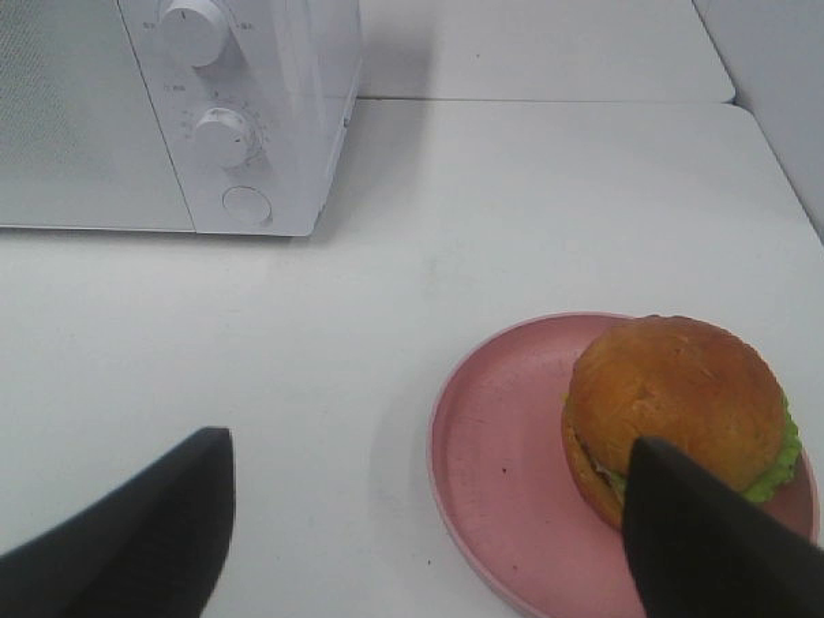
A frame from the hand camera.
> Fingertips to the round pink plate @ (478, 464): how far?
[1] 20.1 centimetres [2] 43.1 centimetres [3] 63.1 centimetres [4] 29.4 centimetres
[4] 29.4 centimetres
> The burger, left or right of the fingertips, and how much?
[1] right by 11.6 centimetres [2] left by 11.6 centimetres
[1] right by 11.6 centimetres
> How far ahead of your fingertips is the burger, counting only the way the gripper faces?
[1] 4.9 centimetres [2] 11.7 centimetres [3] 18.0 centimetres [4] 7.6 centimetres
[3] 18.0 centimetres
